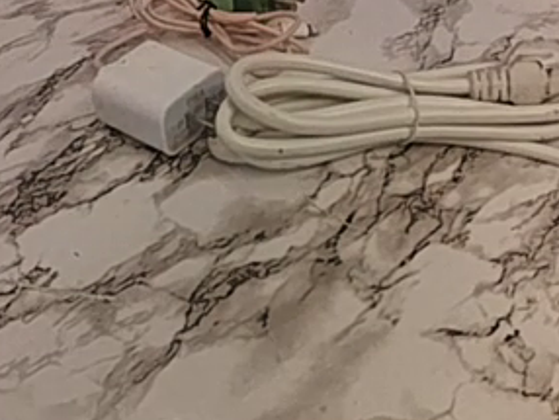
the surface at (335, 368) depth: 8 inches
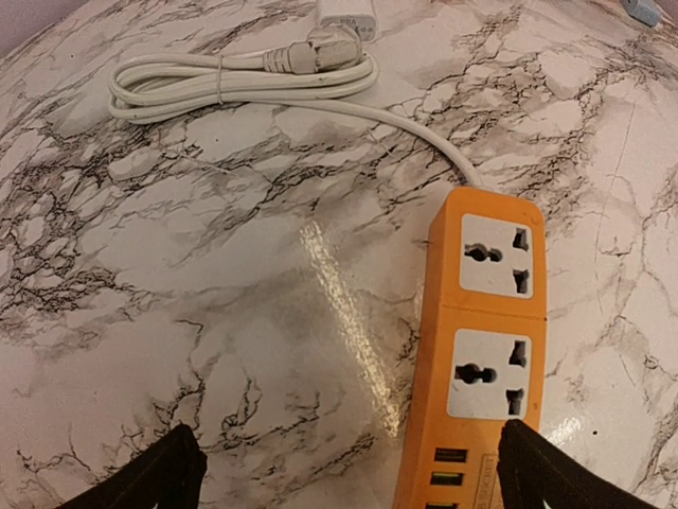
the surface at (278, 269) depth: 7 inches
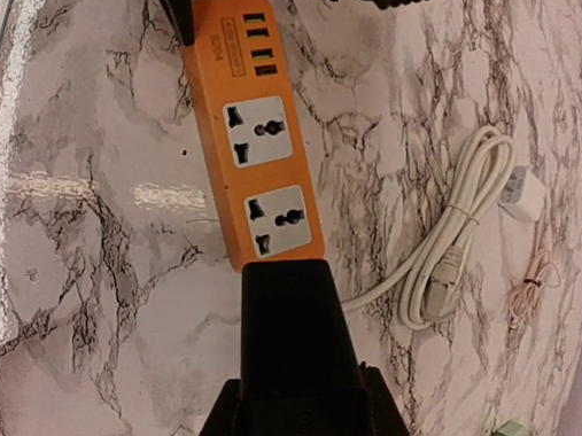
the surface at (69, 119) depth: 7 inches
